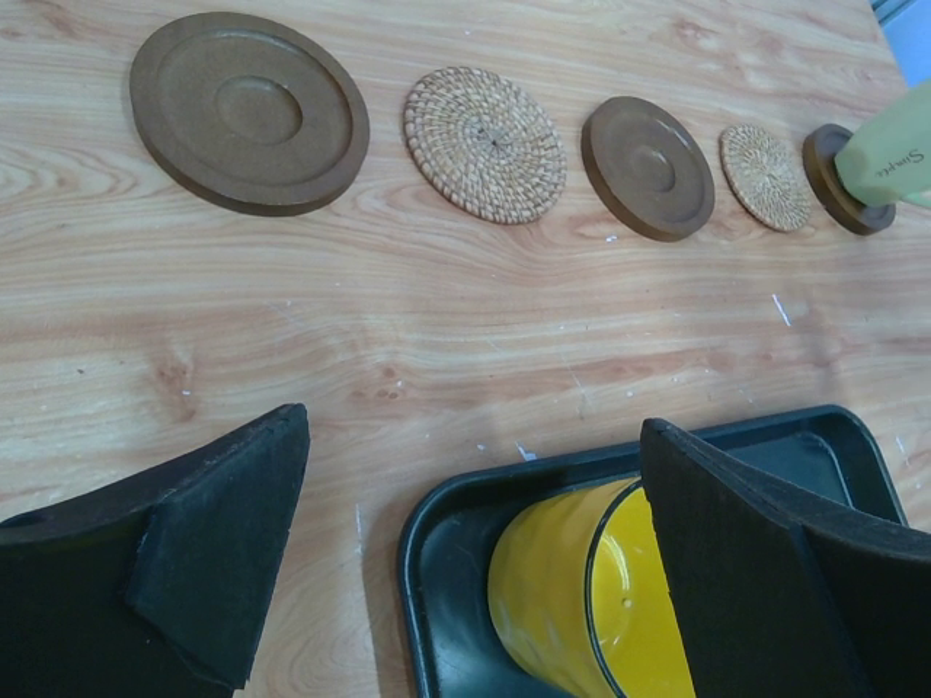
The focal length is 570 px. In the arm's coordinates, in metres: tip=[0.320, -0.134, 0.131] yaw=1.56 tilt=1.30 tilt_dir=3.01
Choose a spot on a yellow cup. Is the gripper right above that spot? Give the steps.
Yellow cup: at (579, 607)
Going straight down, the gripper lands at: (362, 491)
Gap right in the picture ≈ 0.059 m
Gap up in the picture ≈ -0.044 m
Picture right, in the arm's axes = (cos(yaw), sin(yaw)) = (cos(1.56), sin(1.56)) = (0.011, 1.000)
Picture up, in the arm's axes = (-sin(yaw), cos(yaw)) = (-1.000, 0.011)
Move = gap right × picture right + gap up × picture up = 0.059 × (0.011, 1.000) + (-0.044) × (-1.000, 0.011) = (0.045, 0.059) m
Goal = tip + move = (0.320, -0.134) + (0.045, 0.059) = (0.365, -0.075) m
Length of the move = √(0.045² + 0.059²) = 0.074 m
Lined up (within 0.02 m)? 0.074 ≥ 0.02, so no
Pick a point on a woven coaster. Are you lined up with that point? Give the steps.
Woven coaster: at (483, 141)
Going straight down, the gripper lands at: (362, 491)
Gap right in the picture ≈ 0.049 m
Gap up in the picture ≈ 0.207 m
Picture right, in the arm's axes = (cos(yaw), sin(yaw)) = (cos(1.56), sin(1.56)) = (0.011, 1.000)
Picture up, in the arm's axes = (-sin(yaw), cos(yaw)) = (-1.000, 0.011)
Move = gap right × picture right + gap up × picture up = 0.049 × (0.011, 1.000) + 0.207 × (-1.000, 0.011) = (-0.206, 0.051) m
Goal = tip + move = (0.320, -0.134) + (-0.206, 0.051) = (0.114, -0.083) m
Length of the move = √((-0.206)² + 0.051²) = 0.212 m
Lined up (within 0.02 m)? 0.212 ≥ 0.02, so no
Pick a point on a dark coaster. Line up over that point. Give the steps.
Dark coaster: at (248, 112)
Going straight down, the gripper lands at: (362, 491)
Gap right in the picture ≈ -0.079 m
Gap up in the picture ≈ 0.173 m
Picture right, in the arm's axes = (cos(yaw), sin(yaw)) = (cos(1.56), sin(1.56)) = (0.011, 1.000)
Picture up, in the arm's axes = (-sin(yaw), cos(yaw)) = (-1.000, 0.011)
Move = gap right × picture right + gap up × picture up = -0.079 × (0.011, 1.000) + 0.173 × (-1.000, 0.011) = (-0.174, -0.077) m
Goal = tip + move = (0.320, -0.134) + (-0.174, -0.077) = (0.146, -0.211) m
Length of the move = √((-0.174)² + (-0.077)²) = 0.190 m
Already lined up (within 0.02 m)? 0.190 ≥ 0.02, so no
